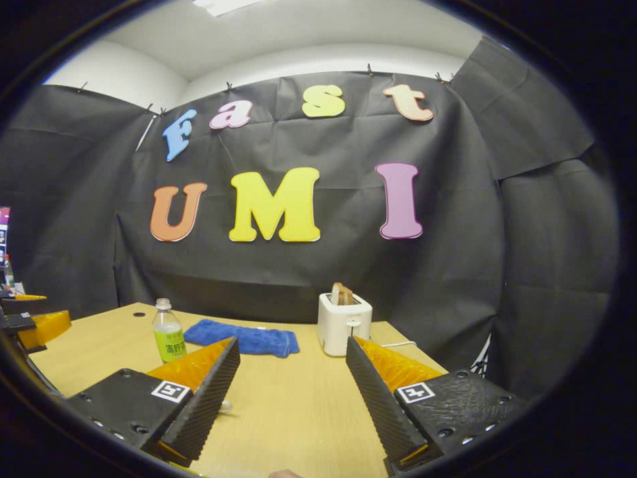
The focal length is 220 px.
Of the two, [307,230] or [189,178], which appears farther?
[189,178]

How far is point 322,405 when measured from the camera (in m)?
0.30

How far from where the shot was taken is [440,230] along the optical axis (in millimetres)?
702

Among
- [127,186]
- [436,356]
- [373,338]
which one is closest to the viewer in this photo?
[373,338]

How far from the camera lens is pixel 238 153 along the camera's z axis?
2.775 feet

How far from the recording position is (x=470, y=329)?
2.145 ft

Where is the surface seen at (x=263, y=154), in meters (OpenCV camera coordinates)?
(-0.207, -0.391, 0.823)

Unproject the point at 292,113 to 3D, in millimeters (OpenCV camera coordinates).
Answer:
(-90, -639, 846)

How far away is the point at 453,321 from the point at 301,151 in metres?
0.93

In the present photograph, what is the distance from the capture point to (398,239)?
0.72 meters

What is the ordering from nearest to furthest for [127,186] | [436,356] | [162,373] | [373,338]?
[162,373] → [373,338] → [436,356] → [127,186]

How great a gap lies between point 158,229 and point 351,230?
2.743ft

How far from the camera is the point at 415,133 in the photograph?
736 millimetres

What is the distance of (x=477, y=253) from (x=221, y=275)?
0.97 metres

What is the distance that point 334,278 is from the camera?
0.74m

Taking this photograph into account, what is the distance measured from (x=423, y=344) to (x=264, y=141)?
44.00 inches

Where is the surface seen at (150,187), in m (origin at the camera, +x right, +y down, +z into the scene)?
(-0.851, -0.335, 0.890)

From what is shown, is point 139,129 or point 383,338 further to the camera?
point 139,129

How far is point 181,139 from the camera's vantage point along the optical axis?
0.92 m

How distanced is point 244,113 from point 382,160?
2.290 ft

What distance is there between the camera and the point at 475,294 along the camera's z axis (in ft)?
2.17

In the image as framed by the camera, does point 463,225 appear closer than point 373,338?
No

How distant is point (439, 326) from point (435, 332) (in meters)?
0.03
